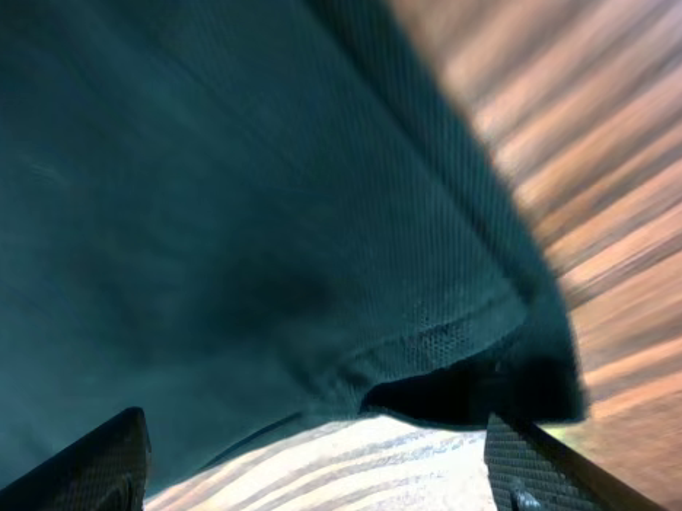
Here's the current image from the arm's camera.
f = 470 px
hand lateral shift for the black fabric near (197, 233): Left: 2.4 cm.
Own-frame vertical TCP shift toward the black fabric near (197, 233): Up.
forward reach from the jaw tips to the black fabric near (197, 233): 0.9 cm.
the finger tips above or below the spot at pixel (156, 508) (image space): Above.
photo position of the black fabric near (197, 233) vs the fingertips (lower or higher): Higher.
